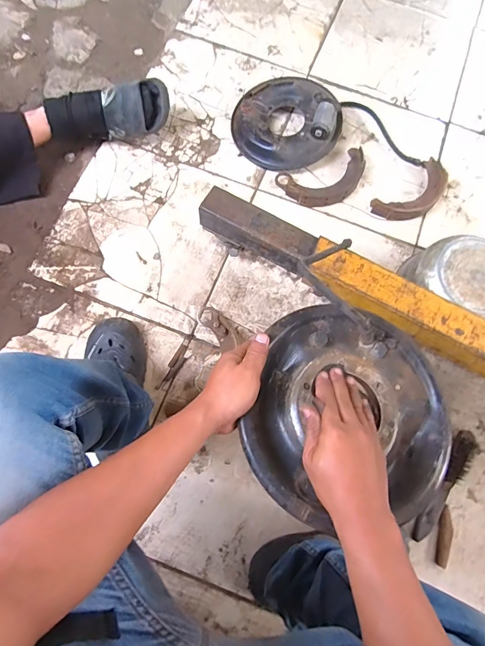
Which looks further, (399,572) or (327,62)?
(327,62)

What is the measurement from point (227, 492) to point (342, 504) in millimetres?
410

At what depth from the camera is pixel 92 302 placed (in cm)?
81.3

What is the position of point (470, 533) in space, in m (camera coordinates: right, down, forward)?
(0.431, 0.398, 0.708)

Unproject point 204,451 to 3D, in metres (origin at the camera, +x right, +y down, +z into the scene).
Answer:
(-0.074, 0.249, 0.728)

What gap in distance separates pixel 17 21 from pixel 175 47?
0.439 m

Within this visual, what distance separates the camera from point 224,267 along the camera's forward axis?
0.845 metres

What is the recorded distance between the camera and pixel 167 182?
0.910 metres

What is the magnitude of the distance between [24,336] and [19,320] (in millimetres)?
43

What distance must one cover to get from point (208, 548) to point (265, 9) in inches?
54.19

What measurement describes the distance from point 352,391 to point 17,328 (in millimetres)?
697

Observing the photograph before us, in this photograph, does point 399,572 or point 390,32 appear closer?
point 399,572

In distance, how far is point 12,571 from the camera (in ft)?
0.851

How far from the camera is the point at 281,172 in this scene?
0.910m

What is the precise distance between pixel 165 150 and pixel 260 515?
0.856m

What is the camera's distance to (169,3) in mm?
1063

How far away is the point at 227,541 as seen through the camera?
68.1 centimetres

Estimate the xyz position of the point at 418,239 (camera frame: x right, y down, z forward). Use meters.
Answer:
(0.416, -0.197, 0.884)

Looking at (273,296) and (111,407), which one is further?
(273,296)

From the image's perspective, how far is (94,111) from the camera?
2.734ft

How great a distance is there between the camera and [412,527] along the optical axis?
69.4 cm

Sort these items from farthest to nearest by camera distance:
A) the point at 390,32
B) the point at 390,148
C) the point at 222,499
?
the point at 390,32 > the point at 390,148 > the point at 222,499

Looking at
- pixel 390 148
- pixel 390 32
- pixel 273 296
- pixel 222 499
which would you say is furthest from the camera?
pixel 390 32
